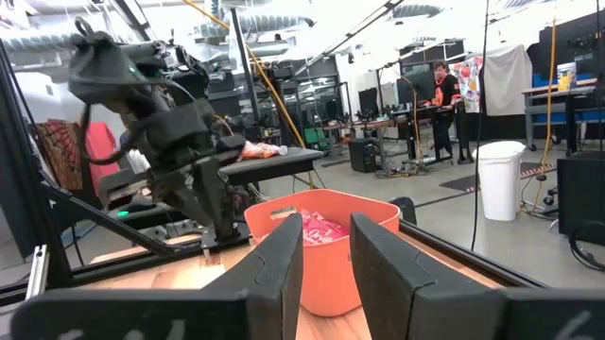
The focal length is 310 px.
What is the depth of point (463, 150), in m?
4.453
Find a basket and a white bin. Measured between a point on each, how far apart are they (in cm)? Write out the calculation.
Basket: at (328, 296), depth ~ 41.7 cm
White bin: at (501, 154), depth ~ 237.7 cm
Gap in the image plane ~ 157.0 cm
Depth gap = 237.7 - 41.7 = 196.0 cm
Total distance = sqrt(gap in the image plane**2 + depth gap**2) = sqrt(157.0**2 + 196.0**2) = 251.1 cm
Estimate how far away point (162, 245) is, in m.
0.715
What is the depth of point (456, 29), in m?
5.194
